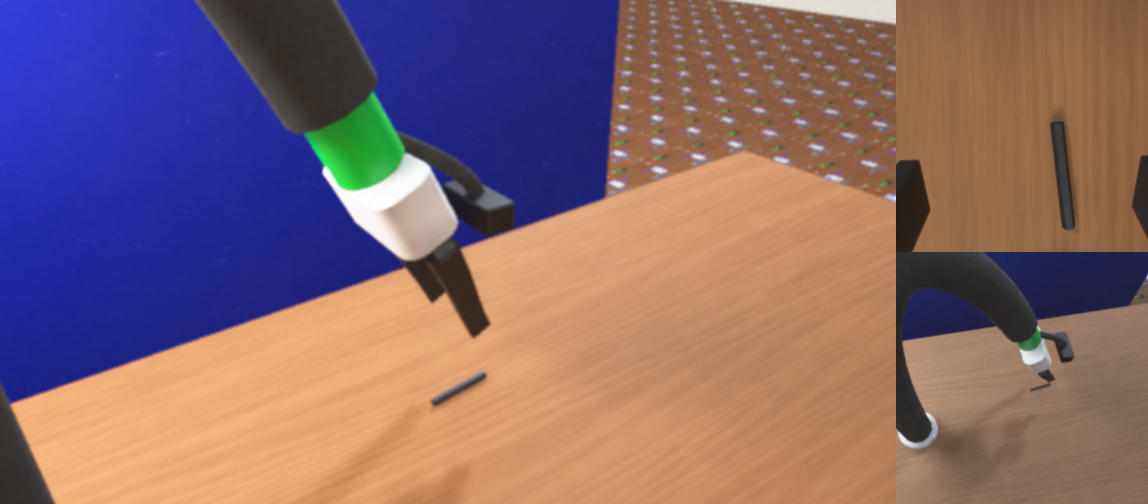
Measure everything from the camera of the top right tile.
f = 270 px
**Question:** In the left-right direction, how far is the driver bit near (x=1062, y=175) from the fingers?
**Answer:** Approximately 0.018m right.

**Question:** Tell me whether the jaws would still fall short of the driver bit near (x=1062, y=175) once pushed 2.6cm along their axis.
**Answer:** Yes.

